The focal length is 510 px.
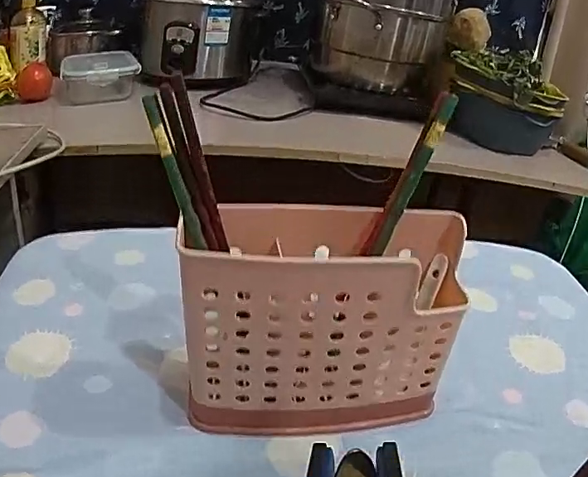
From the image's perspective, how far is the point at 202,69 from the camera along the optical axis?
961mm

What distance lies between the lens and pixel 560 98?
0.851m

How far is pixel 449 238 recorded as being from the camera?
348 mm

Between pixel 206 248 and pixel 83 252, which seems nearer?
pixel 206 248

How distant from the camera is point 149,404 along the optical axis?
1.159 ft

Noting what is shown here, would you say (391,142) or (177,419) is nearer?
(177,419)

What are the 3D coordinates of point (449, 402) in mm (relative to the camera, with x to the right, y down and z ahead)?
(123, 129, 376)

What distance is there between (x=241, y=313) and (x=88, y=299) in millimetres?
231

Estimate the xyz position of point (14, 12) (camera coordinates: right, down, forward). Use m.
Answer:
(-0.635, -0.531, 0.948)

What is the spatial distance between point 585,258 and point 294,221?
95.1cm

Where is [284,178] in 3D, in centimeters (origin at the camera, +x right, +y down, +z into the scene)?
(-1.6, -10.3, 87.0)

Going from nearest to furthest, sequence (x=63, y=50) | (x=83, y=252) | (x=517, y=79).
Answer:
(x=83, y=252) < (x=517, y=79) < (x=63, y=50)

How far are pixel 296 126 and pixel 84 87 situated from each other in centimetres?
39.6

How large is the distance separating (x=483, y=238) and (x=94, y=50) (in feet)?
3.110

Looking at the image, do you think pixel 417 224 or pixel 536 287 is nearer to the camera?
pixel 417 224

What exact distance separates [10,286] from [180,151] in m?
0.295

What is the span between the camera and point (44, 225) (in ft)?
2.851

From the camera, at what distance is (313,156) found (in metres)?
0.758

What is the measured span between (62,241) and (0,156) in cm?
16.6

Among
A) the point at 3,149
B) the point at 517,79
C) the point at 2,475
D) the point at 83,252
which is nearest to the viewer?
the point at 2,475

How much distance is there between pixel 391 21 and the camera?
0.871m

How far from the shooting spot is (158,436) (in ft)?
1.078

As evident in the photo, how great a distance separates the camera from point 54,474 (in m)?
0.289
